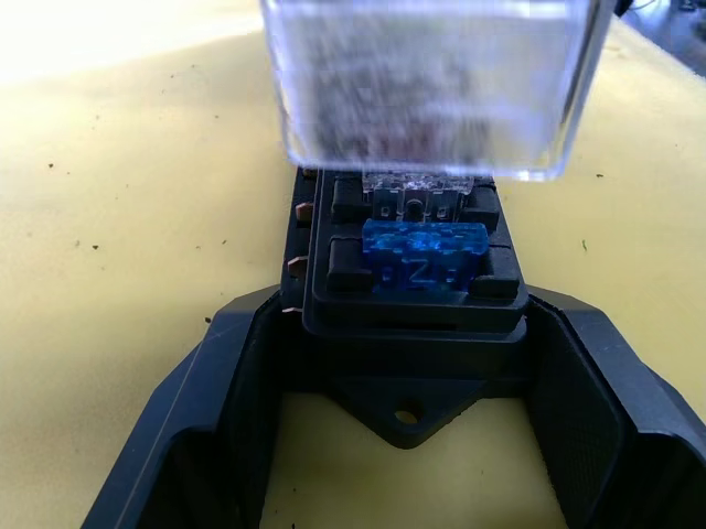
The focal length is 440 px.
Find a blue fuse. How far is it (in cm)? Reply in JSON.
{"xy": [410, 256], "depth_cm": 7.4}
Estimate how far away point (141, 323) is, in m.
0.099
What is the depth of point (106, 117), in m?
0.164
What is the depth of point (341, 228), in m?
0.086
